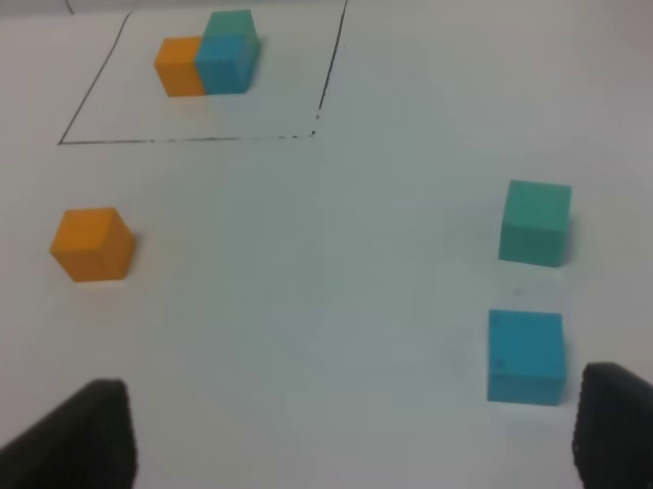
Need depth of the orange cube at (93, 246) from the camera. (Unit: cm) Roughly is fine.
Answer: 43 centimeters
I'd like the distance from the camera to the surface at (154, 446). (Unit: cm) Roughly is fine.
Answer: 37 centimeters
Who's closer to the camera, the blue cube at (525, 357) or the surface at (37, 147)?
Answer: The blue cube at (525, 357)
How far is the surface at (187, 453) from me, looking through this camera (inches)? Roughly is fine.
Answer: 14 inches
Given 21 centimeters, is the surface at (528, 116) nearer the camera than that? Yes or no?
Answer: No
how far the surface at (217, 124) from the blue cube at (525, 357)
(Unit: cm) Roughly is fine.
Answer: 34 centimeters
